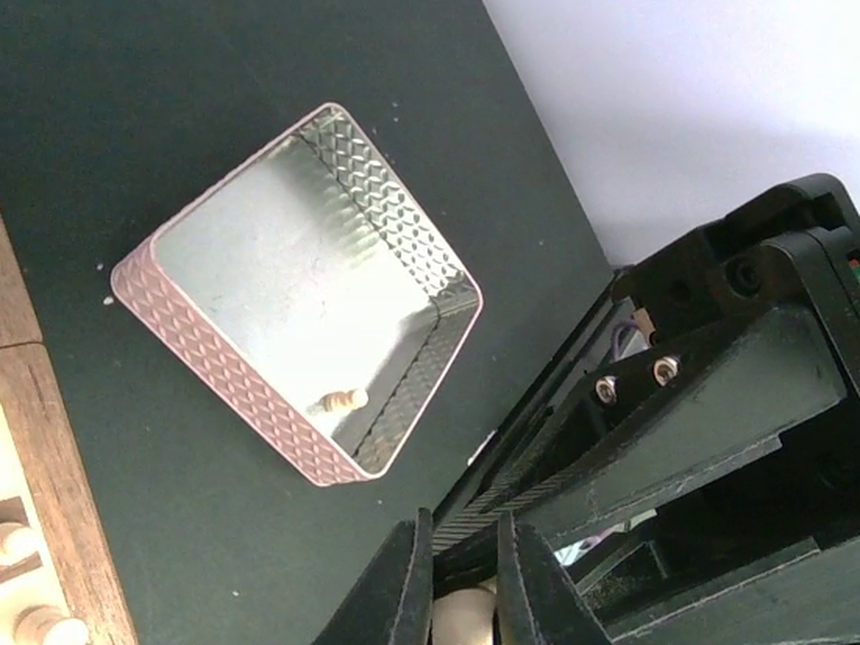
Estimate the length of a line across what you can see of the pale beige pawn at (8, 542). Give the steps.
Real size ≈ 1.6 cm
Opposite edges: (4, 524), (15, 565)
Size in pixels = sqrt((15 - 4)^2 + (565 - 524)^2) = 42 px
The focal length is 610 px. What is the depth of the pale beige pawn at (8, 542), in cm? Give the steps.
Depth = focal length * real size / size in pixels = 610 * 1.6 / 42 = 23.2 cm
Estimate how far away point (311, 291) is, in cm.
39.1
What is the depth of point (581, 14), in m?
0.646
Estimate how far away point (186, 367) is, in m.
0.323
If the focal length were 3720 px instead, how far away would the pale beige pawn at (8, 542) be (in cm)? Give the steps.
Depth = focal length * real size / size in pixels = 3720 * 1.6 / 42 = 141.7 cm
